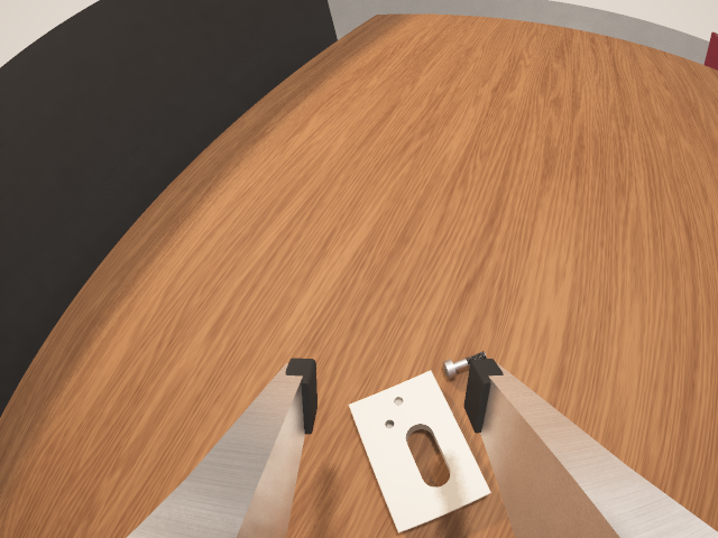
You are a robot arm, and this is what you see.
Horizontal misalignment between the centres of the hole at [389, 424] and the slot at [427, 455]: 1.1 inches
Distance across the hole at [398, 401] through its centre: 0.2 inches
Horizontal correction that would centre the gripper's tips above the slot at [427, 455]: 0.5 inches
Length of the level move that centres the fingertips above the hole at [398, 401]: 0.9 inches
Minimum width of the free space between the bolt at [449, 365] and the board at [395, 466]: 0.3 inches
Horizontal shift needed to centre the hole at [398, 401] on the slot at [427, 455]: 1.4 inches
